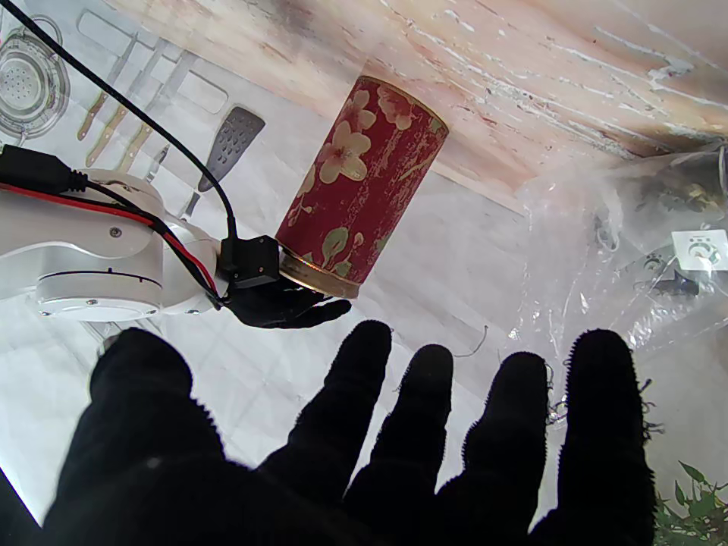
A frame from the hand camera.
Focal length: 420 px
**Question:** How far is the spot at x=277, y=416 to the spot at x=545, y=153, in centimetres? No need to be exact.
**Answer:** about 53 cm

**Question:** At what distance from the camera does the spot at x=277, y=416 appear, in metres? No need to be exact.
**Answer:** about 0.64 m

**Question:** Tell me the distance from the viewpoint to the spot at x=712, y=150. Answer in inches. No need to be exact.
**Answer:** about 7 in

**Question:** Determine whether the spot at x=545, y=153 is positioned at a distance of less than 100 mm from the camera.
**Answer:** no

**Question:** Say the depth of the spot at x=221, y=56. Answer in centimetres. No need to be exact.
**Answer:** about 66 cm

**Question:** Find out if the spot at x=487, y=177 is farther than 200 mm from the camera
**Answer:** yes

